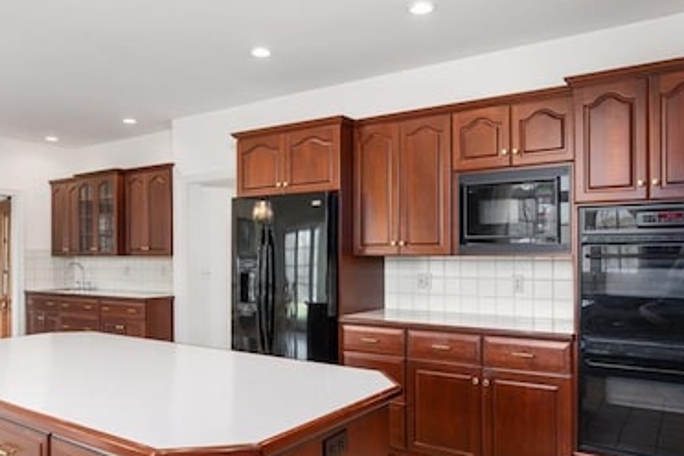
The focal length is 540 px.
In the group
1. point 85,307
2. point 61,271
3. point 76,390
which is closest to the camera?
point 76,390

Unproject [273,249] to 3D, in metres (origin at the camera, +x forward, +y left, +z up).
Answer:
(3.88, 0.49, -0.16)

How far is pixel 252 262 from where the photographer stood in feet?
13.0

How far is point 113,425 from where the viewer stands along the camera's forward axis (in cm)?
132

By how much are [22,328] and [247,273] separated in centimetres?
395

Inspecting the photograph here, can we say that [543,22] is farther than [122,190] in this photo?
No

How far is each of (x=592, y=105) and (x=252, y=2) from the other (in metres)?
1.88

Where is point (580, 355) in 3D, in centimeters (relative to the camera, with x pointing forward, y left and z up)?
(274, -124, -67)

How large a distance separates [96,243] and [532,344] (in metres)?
4.96

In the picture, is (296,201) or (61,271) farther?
(61,271)

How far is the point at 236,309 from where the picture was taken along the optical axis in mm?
4035

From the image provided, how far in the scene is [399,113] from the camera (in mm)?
3642

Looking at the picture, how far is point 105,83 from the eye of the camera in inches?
170

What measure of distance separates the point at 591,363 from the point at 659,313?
410 millimetres

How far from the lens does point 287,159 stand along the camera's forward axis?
3.97 meters

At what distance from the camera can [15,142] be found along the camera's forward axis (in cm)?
636

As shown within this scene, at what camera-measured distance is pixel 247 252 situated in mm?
4014

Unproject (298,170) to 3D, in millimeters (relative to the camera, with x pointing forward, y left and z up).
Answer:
(3904, 306, 412)

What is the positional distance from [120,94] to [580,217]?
376 cm

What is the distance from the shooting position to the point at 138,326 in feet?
17.1

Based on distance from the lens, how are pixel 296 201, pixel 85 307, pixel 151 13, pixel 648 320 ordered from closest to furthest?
pixel 648 320
pixel 151 13
pixel 296 201
pixel 85 307

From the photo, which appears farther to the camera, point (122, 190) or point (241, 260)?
point (122, 190)

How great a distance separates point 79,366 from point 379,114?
2647 millimetres
